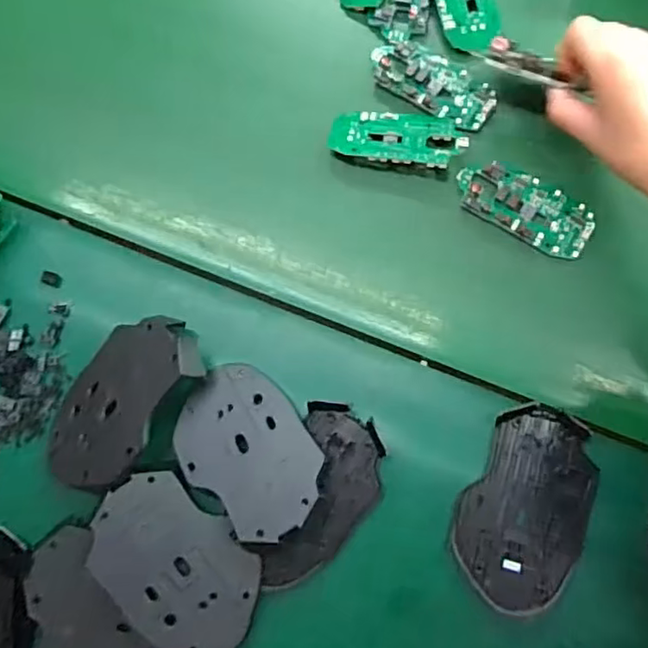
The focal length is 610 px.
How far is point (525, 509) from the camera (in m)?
0.360
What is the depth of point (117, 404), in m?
0.378
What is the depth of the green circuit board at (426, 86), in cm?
45.1
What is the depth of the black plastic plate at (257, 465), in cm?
36.8
